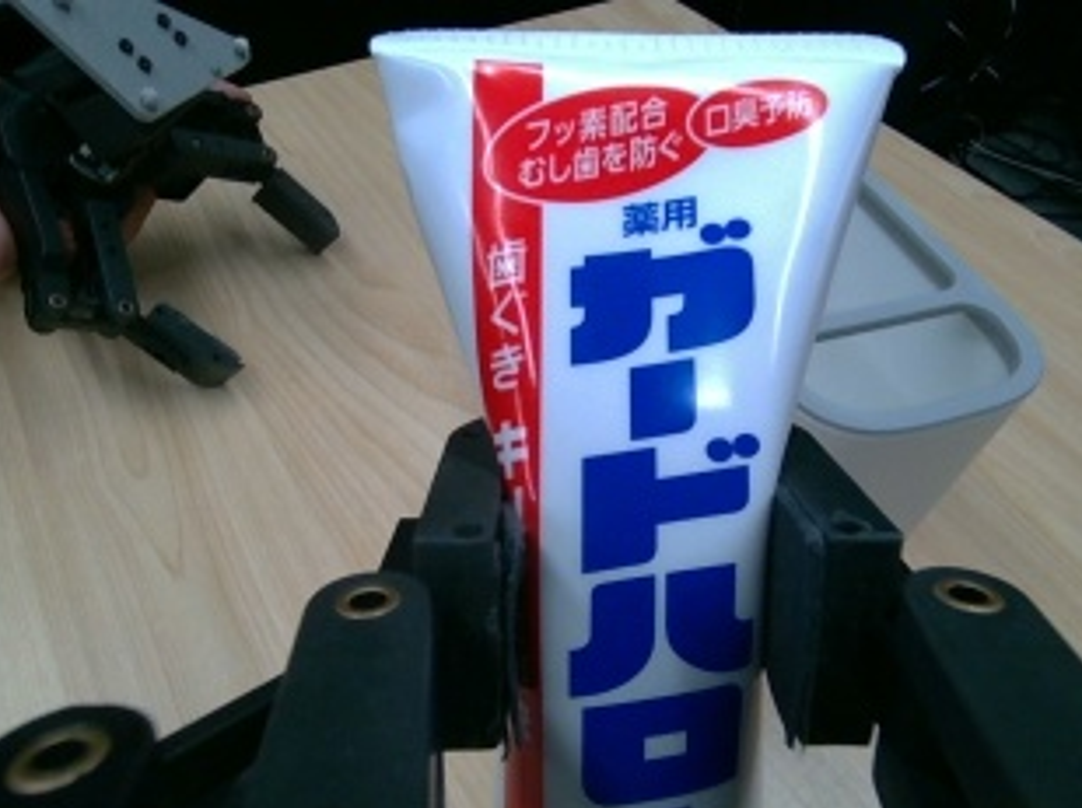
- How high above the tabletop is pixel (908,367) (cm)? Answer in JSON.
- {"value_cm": 9.6}
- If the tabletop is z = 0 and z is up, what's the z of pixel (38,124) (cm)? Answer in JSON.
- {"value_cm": 9.6}
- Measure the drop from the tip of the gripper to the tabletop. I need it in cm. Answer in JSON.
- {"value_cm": 15.6}
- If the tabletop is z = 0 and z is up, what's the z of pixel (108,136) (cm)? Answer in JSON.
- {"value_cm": 9.3}
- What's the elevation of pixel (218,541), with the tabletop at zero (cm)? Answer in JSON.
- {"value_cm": 0.0}
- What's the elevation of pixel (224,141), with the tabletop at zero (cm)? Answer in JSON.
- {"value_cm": 5.9}
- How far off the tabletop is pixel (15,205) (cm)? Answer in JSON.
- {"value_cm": 7.8}
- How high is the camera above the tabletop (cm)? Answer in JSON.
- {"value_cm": 24.6}
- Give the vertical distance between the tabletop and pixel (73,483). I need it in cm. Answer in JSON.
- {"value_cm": 0.0}
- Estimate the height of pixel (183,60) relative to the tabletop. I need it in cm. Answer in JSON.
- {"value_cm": 11.6}
